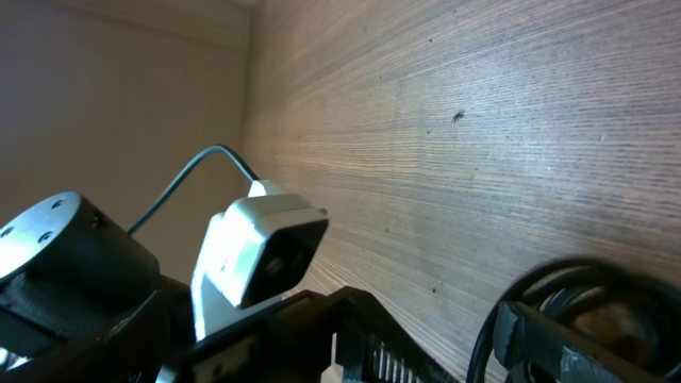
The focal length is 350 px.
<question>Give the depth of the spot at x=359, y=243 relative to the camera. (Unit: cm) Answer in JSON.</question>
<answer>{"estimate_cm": 40.5}</answer>
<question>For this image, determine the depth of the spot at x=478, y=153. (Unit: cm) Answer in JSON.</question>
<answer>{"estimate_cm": 26.5}</answer>
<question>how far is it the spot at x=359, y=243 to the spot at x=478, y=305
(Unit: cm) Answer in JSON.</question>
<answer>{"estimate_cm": 16.8}</answer>
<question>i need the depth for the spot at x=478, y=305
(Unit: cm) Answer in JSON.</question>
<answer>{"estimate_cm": 25.9}</answer>
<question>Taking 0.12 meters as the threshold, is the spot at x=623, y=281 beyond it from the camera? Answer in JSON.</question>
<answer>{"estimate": true}</answer>
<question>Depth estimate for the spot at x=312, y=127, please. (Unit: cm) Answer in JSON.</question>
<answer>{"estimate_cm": 52.5}</answer>
